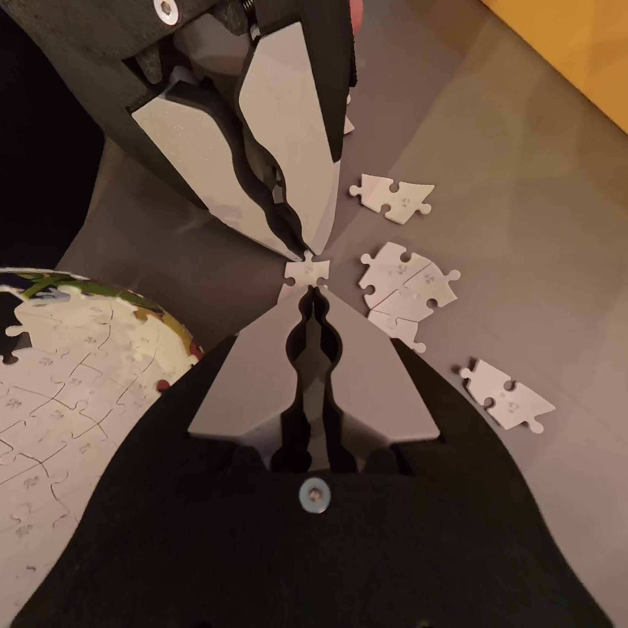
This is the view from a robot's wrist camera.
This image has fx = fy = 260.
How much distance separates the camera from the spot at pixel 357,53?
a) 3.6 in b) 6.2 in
b) 6.2 in
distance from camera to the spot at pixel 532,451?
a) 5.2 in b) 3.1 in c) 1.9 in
a) 5.2 in
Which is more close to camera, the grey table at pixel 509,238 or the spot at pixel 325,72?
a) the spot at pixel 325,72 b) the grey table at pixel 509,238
a) the spot at pixel 325,72
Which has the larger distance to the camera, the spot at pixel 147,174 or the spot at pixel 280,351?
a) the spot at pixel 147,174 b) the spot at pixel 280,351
a) the spot at pixel 147,174
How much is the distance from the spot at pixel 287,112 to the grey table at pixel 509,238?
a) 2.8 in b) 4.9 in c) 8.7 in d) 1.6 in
b) 4.9 in
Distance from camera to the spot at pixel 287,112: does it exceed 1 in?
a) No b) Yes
b) Yes
